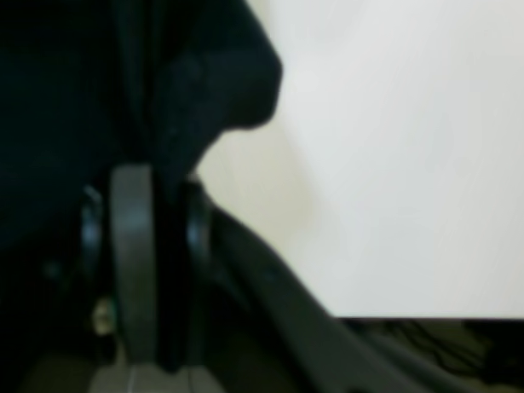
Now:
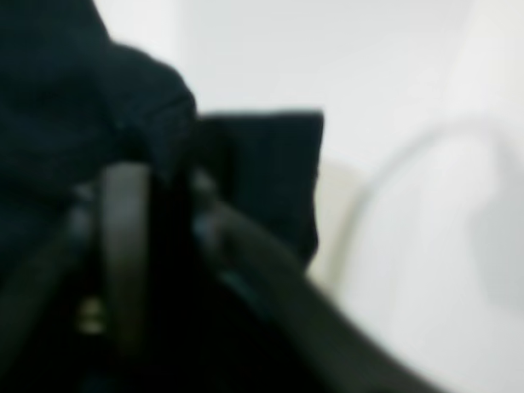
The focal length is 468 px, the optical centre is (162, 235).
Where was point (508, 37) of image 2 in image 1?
out of view
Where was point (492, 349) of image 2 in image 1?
[447, 20]
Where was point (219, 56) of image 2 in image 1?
out of view
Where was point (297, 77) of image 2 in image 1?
out of view
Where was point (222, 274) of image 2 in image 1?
on the gripper
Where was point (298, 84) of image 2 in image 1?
out of view
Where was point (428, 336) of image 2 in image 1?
out of view
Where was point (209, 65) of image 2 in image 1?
out of view
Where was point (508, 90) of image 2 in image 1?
out of view
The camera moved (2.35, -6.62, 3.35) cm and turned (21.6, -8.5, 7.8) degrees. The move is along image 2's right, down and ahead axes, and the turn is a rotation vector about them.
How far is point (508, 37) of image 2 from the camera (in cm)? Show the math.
Match in image 1: out of view, so can't triangulate
Depth by eye ~ 16.9 cm
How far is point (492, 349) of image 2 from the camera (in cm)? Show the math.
Match in image 1: (447, 20)
Lens distortion: small
With the camera's turn undone = (447, 20) rotated by (-21.6, 8.5, -7.8) degrees = (492, 159)
Shift in y = 159 - 349 = -190 px
Pixels from centre = 159 - 235 = -76 px
Depth = (focal length * move down - pixels from centre * move ahead) / shift = (468 * (-6.62) - (-76) * 3.35) / (-190) = (-3098.16 - (-254.6)) / (-190) = -2843.56 / (-190) = 15.0 cm
